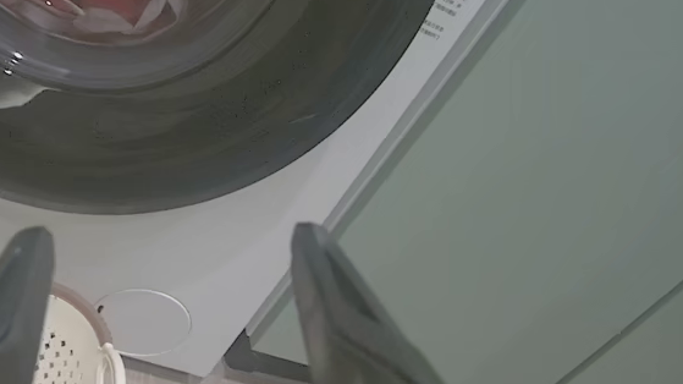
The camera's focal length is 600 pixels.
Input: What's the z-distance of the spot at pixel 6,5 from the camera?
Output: I'd say 49 centimetres.
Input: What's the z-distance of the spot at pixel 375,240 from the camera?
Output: I'd say 66 centimetres.
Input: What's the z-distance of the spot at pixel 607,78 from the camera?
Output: I'd say 60 centimetres.
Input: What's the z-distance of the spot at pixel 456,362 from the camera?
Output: I'd say 82 centimetres.
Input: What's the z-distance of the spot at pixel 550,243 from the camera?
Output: I'd say 72 centimetres.
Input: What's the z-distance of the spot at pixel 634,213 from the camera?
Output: I'd say 72 centimetres.
